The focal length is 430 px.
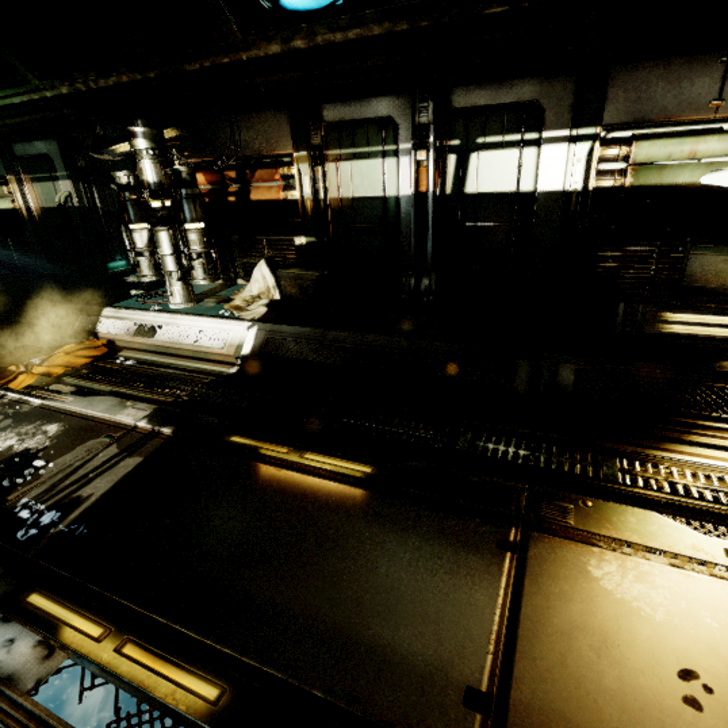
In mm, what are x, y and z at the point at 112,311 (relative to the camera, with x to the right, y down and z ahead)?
(-3877, -798, 6715)

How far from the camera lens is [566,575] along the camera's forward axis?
7.99ft

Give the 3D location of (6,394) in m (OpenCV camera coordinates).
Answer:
(-4.19, 0.36, 5.08)

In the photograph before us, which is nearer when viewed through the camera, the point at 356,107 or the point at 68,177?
the point at 356,107

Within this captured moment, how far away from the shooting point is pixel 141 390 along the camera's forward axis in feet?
16.1

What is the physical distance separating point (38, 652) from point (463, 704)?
212 centimetres

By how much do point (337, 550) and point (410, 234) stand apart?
15.1 ft

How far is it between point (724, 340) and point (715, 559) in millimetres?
2588

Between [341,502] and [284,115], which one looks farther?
[284,115]

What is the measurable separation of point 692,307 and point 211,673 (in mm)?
4902

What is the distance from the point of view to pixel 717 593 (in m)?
2.29

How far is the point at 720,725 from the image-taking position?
175 centimetres

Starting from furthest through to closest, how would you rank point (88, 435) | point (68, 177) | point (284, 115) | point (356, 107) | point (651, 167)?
point (68, 177) > point (284, 115) > point (356, 107) > point (651, 167) > point (88, 435)

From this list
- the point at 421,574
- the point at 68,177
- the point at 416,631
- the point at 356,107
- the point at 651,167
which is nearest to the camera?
the point at 416,631

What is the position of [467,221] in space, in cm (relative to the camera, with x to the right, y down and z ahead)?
(140, -193, 587)

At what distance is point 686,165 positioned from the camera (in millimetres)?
4713

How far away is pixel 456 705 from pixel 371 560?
87cm

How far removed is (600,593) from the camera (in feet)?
7.62

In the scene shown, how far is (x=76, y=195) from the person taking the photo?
8.70m

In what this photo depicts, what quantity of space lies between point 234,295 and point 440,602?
575 centimetres

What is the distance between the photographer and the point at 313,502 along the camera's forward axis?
122 inches

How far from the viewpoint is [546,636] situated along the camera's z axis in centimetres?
212
